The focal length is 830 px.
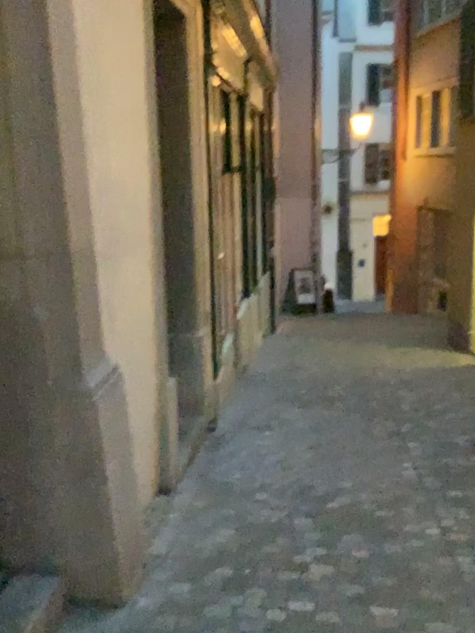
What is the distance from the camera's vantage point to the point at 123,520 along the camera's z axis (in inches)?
120

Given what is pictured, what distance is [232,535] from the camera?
12.4ft

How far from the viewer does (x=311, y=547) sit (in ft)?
11.9

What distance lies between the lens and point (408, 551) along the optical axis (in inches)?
142

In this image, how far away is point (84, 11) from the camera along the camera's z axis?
3.35 meters

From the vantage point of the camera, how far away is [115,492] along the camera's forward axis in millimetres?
3022

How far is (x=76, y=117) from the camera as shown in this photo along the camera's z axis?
286 centimetres

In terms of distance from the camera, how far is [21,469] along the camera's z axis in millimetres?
2889

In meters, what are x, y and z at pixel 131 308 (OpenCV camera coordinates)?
(-0.47, -0.03, 3.74)

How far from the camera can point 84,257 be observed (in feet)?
9.64
